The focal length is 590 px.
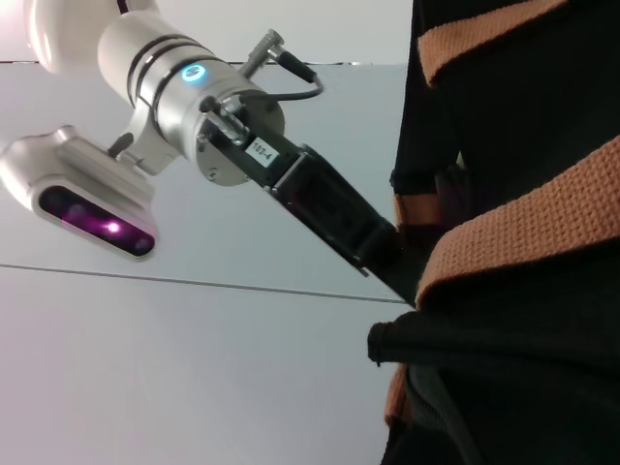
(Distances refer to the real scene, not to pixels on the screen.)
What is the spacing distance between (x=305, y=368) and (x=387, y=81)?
16.38 inches

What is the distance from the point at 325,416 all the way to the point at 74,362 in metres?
0.280

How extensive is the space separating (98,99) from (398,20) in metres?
0.439

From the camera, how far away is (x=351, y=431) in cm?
56.9

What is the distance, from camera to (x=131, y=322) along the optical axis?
0.664 metres

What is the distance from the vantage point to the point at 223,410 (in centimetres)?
59.6

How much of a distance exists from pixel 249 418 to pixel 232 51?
531mm

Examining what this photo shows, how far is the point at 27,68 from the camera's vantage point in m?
0.924

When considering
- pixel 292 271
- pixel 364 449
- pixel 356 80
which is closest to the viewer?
pixel 364 449

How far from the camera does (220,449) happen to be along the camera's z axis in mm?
575

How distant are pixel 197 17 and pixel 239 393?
1.769ft

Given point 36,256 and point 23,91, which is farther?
point 23,91

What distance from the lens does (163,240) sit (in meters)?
0.718

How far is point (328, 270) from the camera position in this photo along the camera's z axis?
2.183 feet

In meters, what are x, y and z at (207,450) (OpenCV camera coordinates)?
(-0.092, 0.209, 0.576)

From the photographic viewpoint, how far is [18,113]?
87.0cm

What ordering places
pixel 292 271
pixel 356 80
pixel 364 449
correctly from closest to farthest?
pixel 364 449 → pixel 292 271 → pixel 356 80

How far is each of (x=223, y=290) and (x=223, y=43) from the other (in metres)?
0.392

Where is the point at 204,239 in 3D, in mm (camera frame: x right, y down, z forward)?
(-118, 6, 710)

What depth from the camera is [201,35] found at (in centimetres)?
86.2

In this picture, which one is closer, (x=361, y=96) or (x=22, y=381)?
(x=22, y=381)

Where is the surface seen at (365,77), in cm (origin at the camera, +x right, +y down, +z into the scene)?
(8.6, -21.9, 81.9)

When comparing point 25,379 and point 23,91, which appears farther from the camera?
point 23,91
